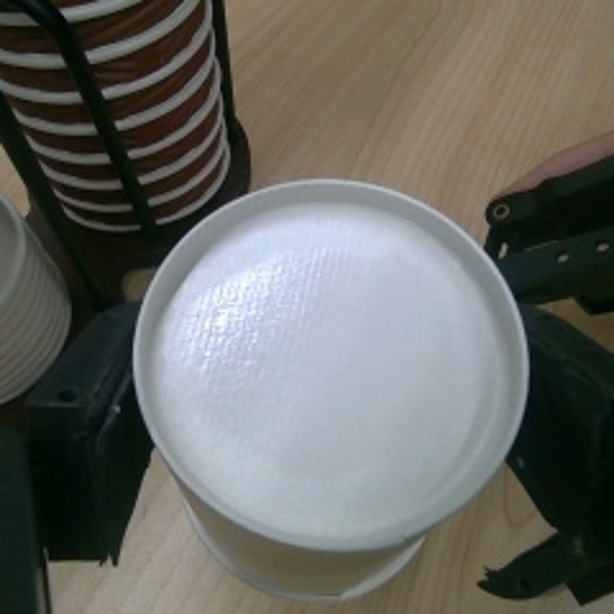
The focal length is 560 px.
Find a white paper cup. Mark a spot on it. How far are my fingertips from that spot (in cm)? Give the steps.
Where the fingertips would meet: at (308, 344), depth ≈ 11.4 cm
White paper cup: at (354, 472), depth ≈ 7.1 cm
Forward = object depth - fingertip depth = 7.1 - 11.4 = -4.3 cm
Right of the fingertips ≈ 0.2 cm
Down from the fingertips ≈ 1.4 cm
Total distance = sqrt(forward^2 + right^2 + down^2) = sqrt((-4.3)^2 + 0.2^2 + 1.4^2) = 4.5 cm
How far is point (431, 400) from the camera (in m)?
0.075
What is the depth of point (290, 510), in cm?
6.9
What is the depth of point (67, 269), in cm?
23.7
